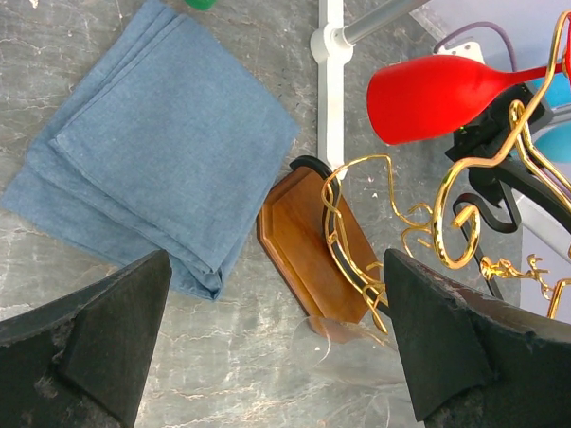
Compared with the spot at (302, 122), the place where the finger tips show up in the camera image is lower.
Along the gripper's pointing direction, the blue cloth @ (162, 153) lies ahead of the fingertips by 18.2 centimetres.
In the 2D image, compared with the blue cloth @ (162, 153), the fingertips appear lower.
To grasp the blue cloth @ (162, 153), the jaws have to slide left.
